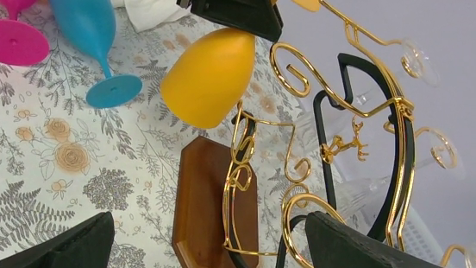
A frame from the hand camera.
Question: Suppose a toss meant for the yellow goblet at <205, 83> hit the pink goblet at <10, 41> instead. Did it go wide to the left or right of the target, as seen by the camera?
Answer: Left

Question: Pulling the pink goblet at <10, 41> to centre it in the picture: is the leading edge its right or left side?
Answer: Right

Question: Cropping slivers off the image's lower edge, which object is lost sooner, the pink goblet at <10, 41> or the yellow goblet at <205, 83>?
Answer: The yellow goblet

